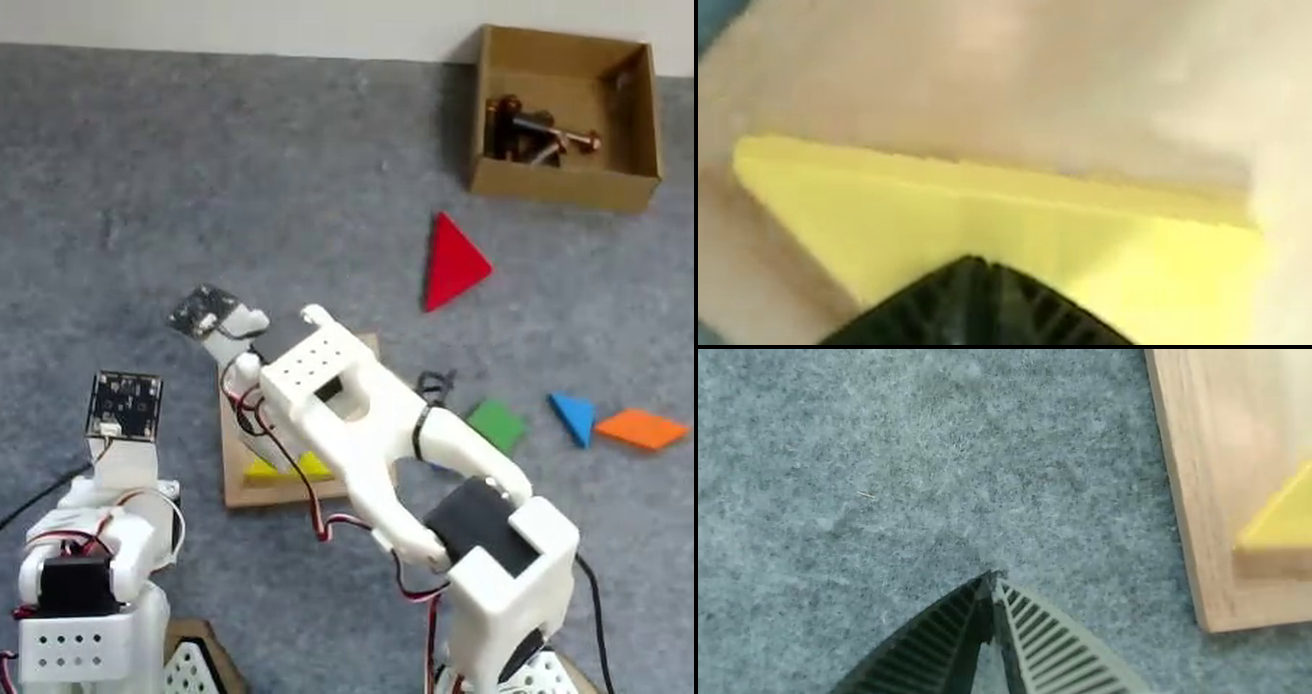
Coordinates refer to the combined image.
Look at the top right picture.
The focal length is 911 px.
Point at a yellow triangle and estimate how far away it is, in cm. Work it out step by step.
Position in the image: (1065, 234)
Edge pixels: (732, 170), (1249, 308)
Apparent span = √((1249 - 732)² + (308 - 170)²) = 535 px
Actual span ≈ 7.2 cm
Depth = focal length · actual span / apparent span = 911 · 7.2 / 535 = 12.3 cm
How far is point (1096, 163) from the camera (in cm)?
12.6
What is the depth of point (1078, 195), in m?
0.123
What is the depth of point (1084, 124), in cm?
12.3
